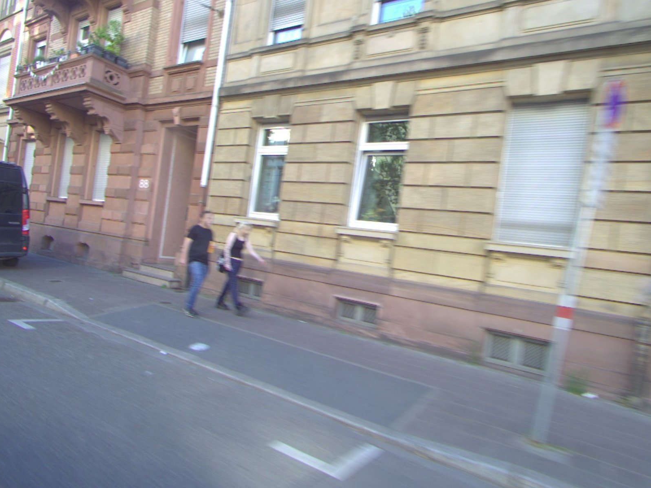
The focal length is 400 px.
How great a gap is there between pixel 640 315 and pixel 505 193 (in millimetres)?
2394

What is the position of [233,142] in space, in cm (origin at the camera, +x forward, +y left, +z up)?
(934, 208, 221)

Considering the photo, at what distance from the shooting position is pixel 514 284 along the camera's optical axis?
5.70 meters

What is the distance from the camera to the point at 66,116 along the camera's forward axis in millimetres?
12553

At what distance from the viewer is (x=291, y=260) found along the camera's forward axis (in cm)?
809

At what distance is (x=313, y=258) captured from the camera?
779cm

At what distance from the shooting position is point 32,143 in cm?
1612

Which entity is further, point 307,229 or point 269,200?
point 269,200

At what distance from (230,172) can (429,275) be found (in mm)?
5205

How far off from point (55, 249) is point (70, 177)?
2271 mm

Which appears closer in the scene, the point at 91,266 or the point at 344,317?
the point at 344,317

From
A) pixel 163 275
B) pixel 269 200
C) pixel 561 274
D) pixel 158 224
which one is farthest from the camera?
pixel 158 224

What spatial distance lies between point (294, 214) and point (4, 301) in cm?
543

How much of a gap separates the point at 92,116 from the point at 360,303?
9065mm

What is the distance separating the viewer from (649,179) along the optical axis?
4.87 metres

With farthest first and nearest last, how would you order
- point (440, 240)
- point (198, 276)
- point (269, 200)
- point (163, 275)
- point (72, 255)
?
point (72, 255) > point (163, 275) > point (269, 200) > point (198, 276) > point (440, 240)

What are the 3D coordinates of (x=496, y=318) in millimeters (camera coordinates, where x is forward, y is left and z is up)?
(5723, -2507, -1047)

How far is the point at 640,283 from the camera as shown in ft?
15.8

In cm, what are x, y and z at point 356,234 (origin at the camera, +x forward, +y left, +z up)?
(712, -55, 17)

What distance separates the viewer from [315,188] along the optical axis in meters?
7.87

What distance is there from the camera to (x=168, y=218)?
11.4 meters

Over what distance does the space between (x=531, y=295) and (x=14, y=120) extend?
18.7 m

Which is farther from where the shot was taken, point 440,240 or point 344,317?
point 344,317
